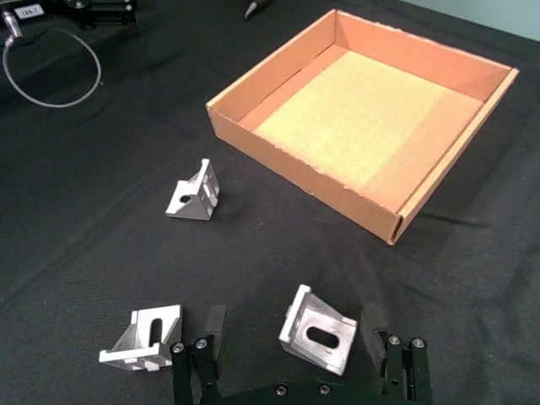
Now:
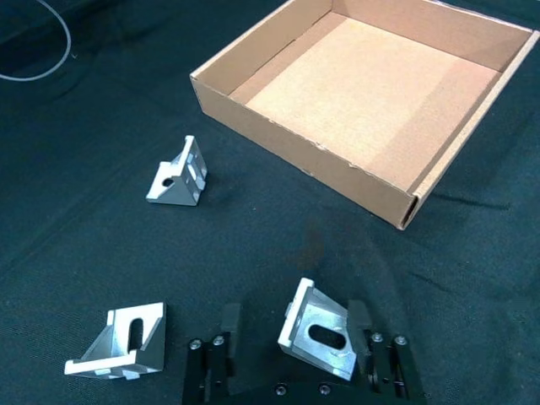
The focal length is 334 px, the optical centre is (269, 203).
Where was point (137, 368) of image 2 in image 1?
[158, 360]
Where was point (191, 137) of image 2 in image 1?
[207, 161]
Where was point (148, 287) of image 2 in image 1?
[166, 291]
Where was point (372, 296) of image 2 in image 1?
[363, 303]
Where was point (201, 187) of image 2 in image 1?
[214, 204]
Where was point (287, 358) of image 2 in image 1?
[287, 355]
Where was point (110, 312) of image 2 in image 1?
[134, 313]
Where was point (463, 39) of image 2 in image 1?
[451, 72]
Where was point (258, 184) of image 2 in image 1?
[265, 202]
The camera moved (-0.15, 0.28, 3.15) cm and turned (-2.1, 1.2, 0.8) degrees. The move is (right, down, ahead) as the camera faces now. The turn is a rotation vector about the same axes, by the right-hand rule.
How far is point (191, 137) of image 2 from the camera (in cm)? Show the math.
Match in image 1: (207, 161)
Lens distortion: small
With the camera's turn undone = (207, 161) rotated by (2.1, -1.2, -0.8) degrees = (199, 149)
Disparity in y = 149 − 137 = 12 px
Pixels from centre = 149 − 203 = -54 px
Depth = (focal length × move down − pixels from centre × move ahead) / disparity = (334 × 0.28 − (-54) × 3.15) / 12 = (93.52 − (-170.1)) / 12 = 263.62 / 12 = 22.0 cm
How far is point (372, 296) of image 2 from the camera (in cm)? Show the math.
Match in image 1: (363, 303)
Lens distortion: small
With the camera's turn undone = (363, 303) rotated by (2.1, -1.2, -0.8) degrees = (356, 288)
Disparity in x = 356 − 372 = -16 px
Pixels from centre = 356 − 269 = 87 px
Depth = (focal length × move right − pixels from centre × move ahead) / disparity = (334 × (-0.15) − 87 × 3.15) / (-16) = (-50.1 − 274.05) / (-16) = -324.15 / (-16) = 20.3 cm
